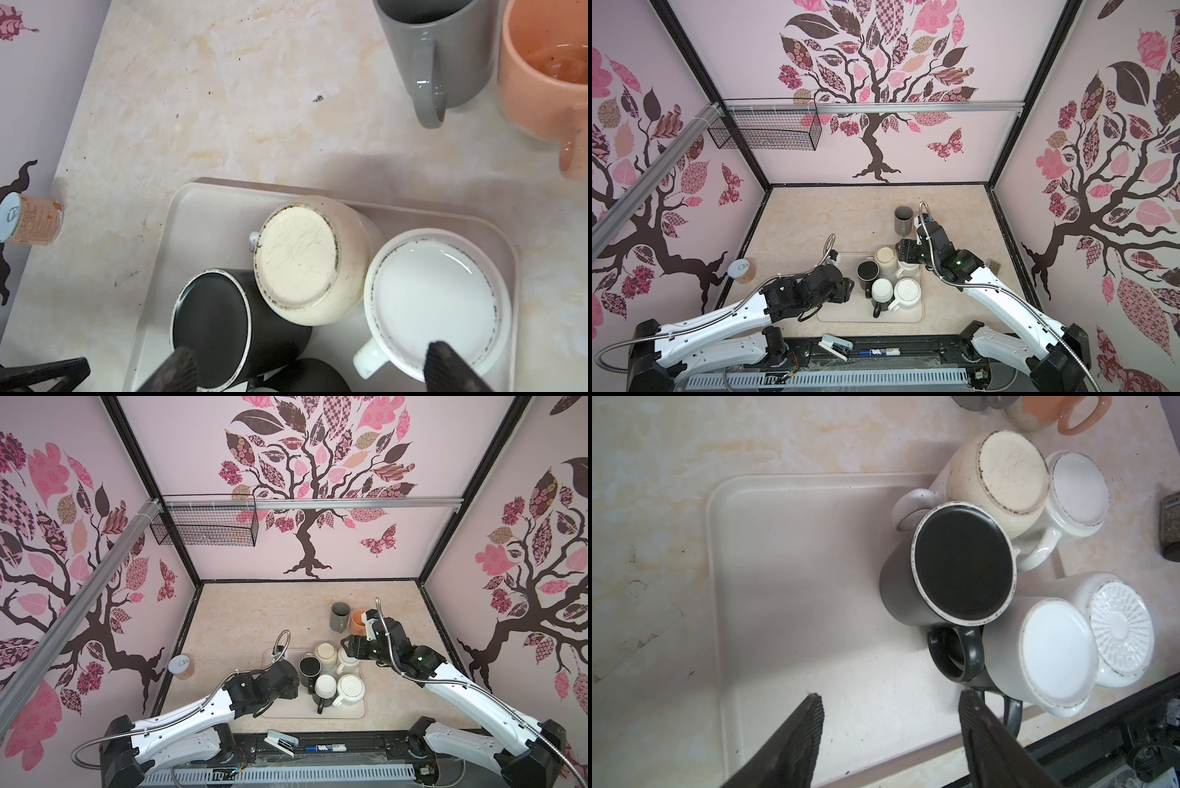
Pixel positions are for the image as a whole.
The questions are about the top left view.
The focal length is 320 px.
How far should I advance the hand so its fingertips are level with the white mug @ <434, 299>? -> 74 millimetres
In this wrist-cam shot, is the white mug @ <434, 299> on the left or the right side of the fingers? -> Right
